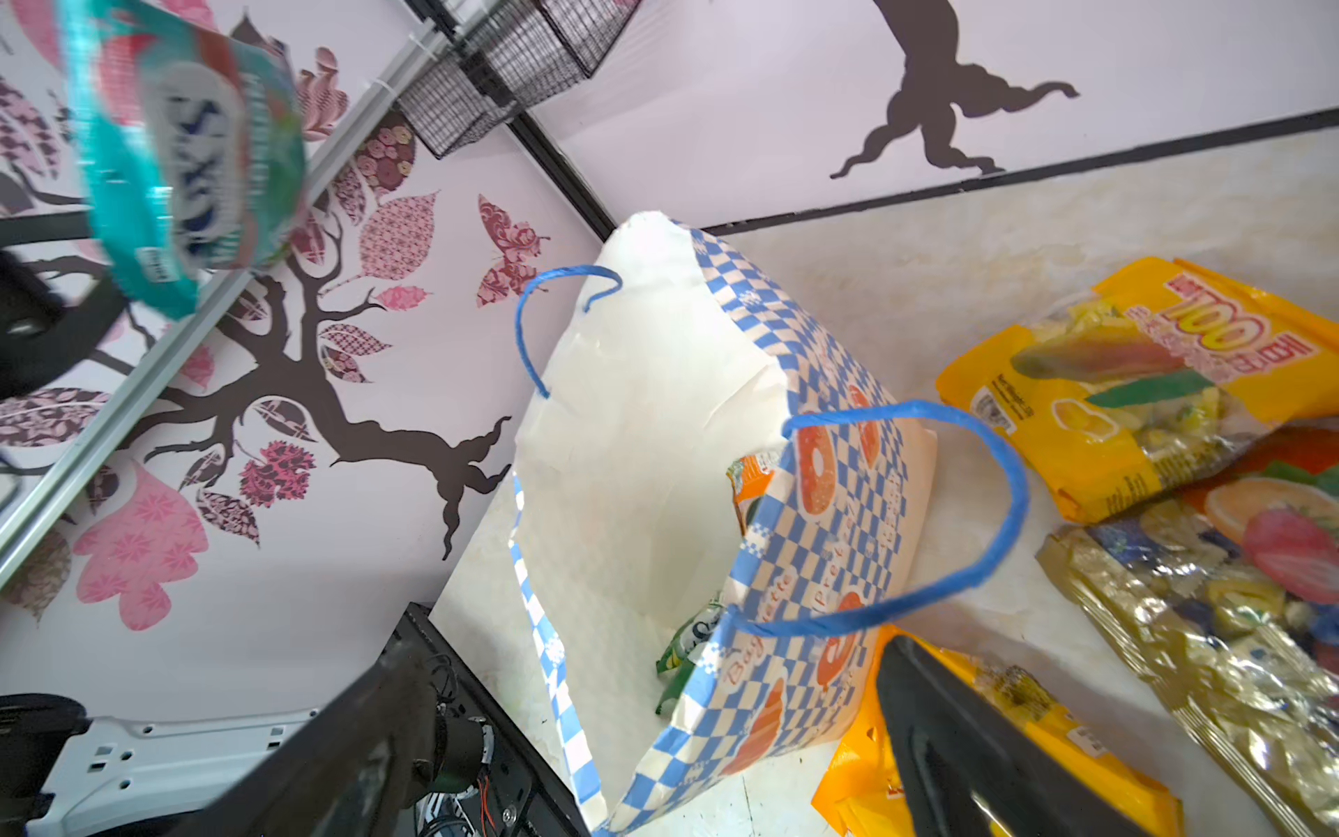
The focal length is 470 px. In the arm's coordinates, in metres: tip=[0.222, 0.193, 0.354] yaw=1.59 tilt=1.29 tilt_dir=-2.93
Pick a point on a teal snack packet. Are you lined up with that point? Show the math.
Teal snack packet: at (183, 100)
Spot straight below the gripper: (949, 805)
Error right in the image: about -0.131 m
Error up in the image: about 0.189 m
Image right, in the arm's axes = (cos(yaw), sin(yaw)) = (cos(1.59), sin(1.59)) = (-0.019, 1.000)
Image up, in the arm's axes = (-sin(yaw), cos(yaw)) = (-1.000, -0.019)
Move = error right * image right + error up * image up = -0.131 * (-0.019, 1.000) + 0.189 * (-1.000, -0.019) = (-0.187, -0.135) m
Goal = tip + move = (0.222, 0.193) + (-0.187, -0.135) = (0.035, 0.058) m
Length of the move = sqrt((-0.187)^2 + (-0.135)^2) = 0.231 m
Lined up (within 0.02 m)? 0.231 >= 0.02, so no
